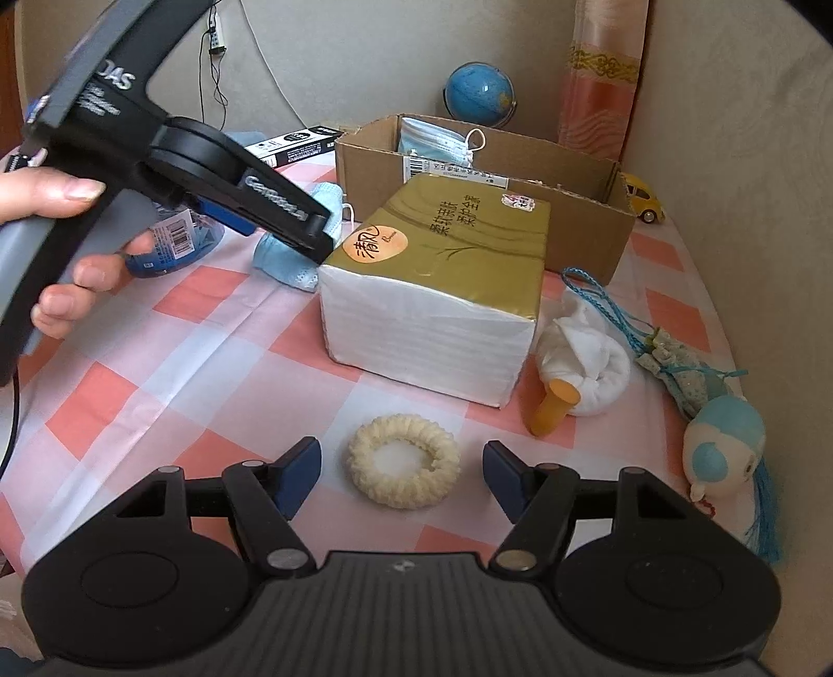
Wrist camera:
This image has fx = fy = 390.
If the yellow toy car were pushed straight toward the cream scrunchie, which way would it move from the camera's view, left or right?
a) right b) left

b) left

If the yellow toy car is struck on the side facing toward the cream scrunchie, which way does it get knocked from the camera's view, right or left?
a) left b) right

b) right

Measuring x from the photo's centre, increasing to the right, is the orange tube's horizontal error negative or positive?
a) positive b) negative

a) positive

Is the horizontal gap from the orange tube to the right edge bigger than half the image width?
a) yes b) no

b) no

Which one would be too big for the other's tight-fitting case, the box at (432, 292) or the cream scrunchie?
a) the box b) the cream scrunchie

a) the box

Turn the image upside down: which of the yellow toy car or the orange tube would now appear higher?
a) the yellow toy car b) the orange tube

b) the orange tube

